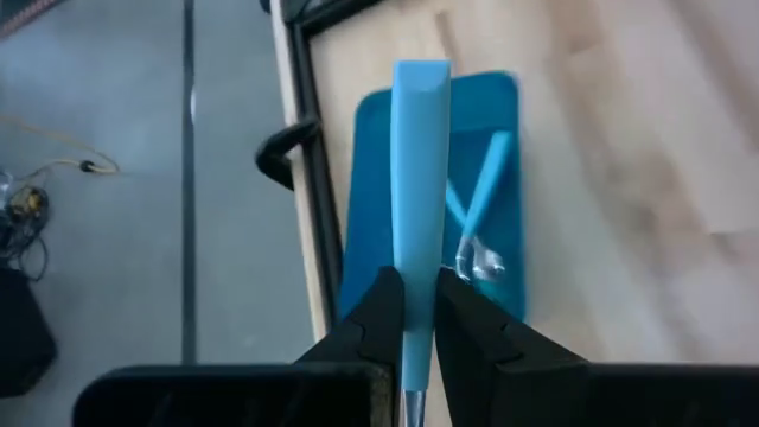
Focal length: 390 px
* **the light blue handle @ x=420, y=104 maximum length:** 9.1 centimeters.
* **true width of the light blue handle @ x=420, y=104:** 1.3 centimeters.
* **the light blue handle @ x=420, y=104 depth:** 8.9 centimeters.
